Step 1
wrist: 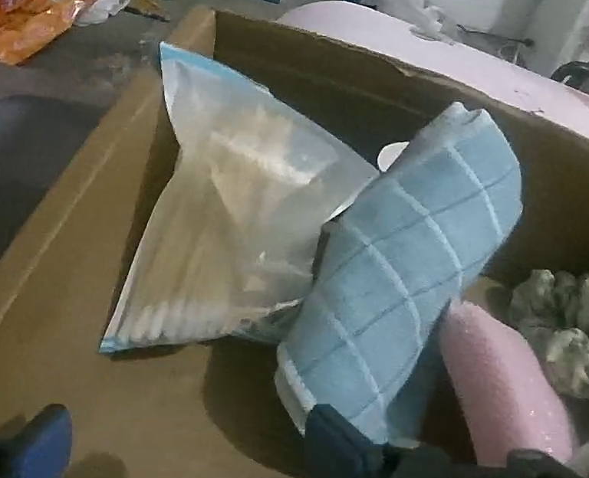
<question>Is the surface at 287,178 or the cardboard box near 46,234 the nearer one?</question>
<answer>The cardboard box near 46,234</answer>
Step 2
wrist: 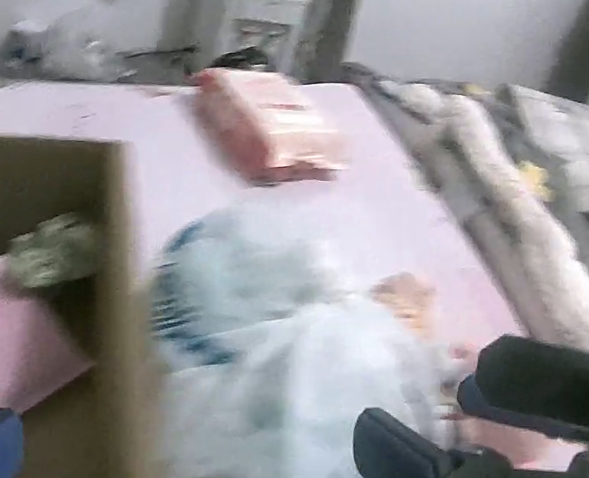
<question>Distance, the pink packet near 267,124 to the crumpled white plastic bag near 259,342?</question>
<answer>35.0 cm</answer>
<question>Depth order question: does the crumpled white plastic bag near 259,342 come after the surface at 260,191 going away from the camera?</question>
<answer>No</answer>
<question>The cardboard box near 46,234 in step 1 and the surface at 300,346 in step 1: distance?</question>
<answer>10.9 cm</answer>
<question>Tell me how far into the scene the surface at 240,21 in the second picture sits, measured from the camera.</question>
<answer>155.5 cm</answer>
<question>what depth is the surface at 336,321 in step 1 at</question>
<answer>21.8 cm</answer>
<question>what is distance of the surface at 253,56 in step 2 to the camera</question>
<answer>153.7 cm</answer>
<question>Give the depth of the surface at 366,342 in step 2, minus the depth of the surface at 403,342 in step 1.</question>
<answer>6.7 cm</answer>
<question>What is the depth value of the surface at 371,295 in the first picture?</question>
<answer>22.1 cm</answer>
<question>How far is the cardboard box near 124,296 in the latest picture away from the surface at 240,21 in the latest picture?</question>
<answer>142.6 cm</answer>
